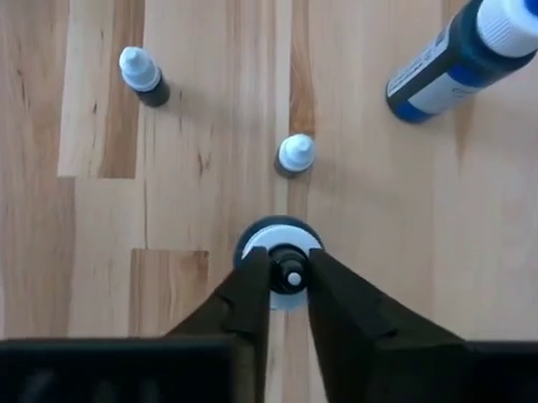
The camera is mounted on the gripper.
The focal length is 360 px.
1. How much distance separates the camera from the small white-capped dark plastic bottle seen at 294,279?
0.098 m
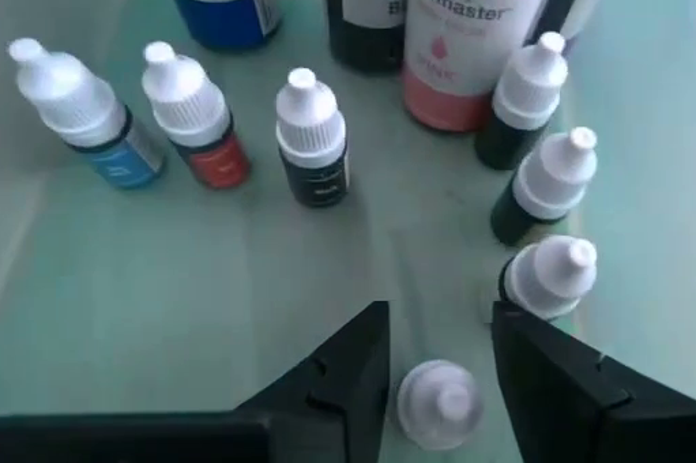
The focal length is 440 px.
2. How much distance separates the camera from the white cap seen at 440,396?
0.094 m
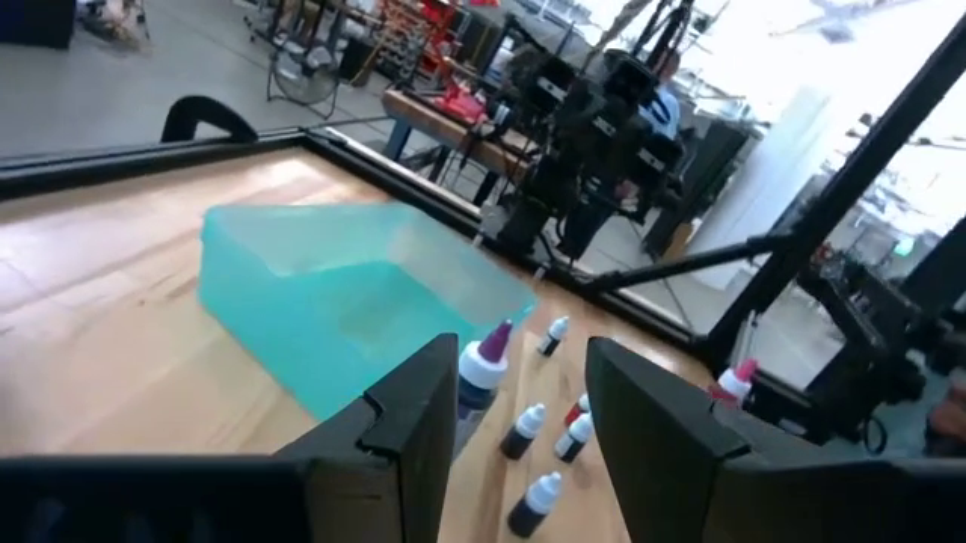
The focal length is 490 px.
3. How much distance separates the camera from the bottles seen at 483,367?
0.274 m
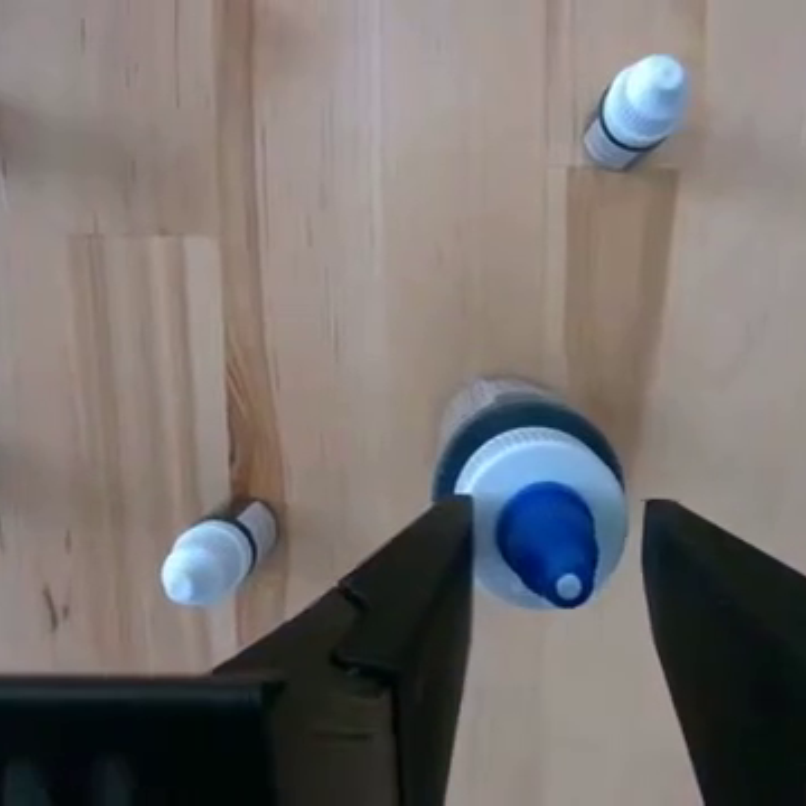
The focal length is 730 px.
4. How much distance separates the camera from the white cap seen at 482,484?
0.109 m
